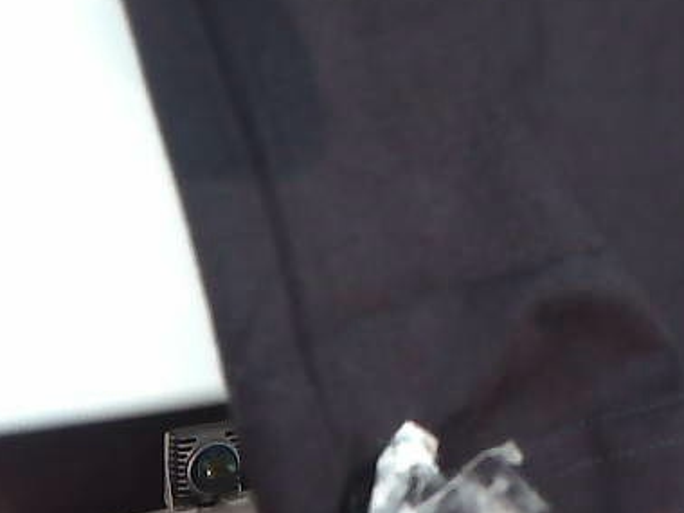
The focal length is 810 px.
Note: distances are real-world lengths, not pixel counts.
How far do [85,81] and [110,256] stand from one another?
36mm

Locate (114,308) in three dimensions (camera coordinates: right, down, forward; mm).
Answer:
(-46, 10, 174)

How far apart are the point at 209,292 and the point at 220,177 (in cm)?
2.5

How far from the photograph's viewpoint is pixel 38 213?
0.539ft

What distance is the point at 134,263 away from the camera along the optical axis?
0.174m

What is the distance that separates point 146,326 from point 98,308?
0.42 inches

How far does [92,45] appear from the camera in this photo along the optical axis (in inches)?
6.50

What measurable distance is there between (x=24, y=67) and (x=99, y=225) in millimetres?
34

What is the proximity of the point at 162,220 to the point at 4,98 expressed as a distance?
0.038m

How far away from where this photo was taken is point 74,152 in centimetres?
16.6

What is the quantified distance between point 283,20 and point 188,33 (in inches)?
0.87

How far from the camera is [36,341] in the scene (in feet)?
0.548

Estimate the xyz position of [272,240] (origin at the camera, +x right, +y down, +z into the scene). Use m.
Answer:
(-0.015, -0.004, 0.181)

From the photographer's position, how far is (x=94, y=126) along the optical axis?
16.7cm

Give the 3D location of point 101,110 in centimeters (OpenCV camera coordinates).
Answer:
(-4.8, -2.9, 16.7)

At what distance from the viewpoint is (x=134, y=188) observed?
172 mm

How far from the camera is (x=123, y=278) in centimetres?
17.4

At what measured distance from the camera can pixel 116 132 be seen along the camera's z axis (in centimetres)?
16.9
